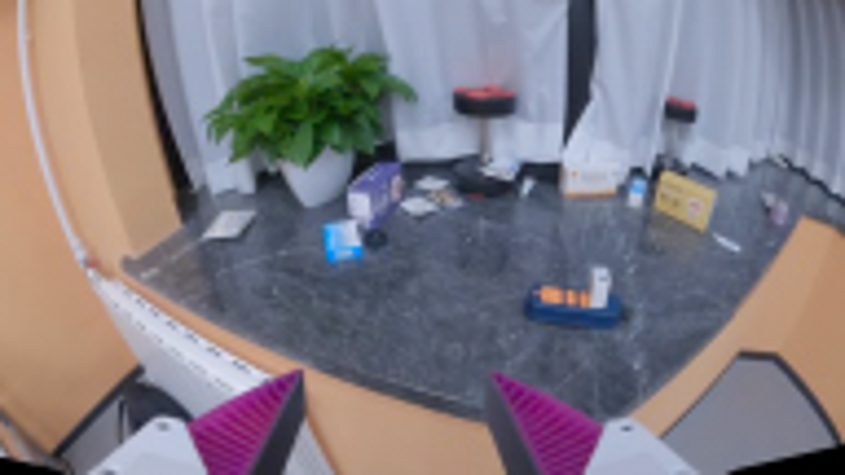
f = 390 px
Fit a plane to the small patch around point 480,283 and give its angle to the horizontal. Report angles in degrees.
Around 0°
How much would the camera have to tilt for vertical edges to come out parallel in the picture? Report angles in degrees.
Around 33°
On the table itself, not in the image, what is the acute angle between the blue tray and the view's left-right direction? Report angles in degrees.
Around 16°
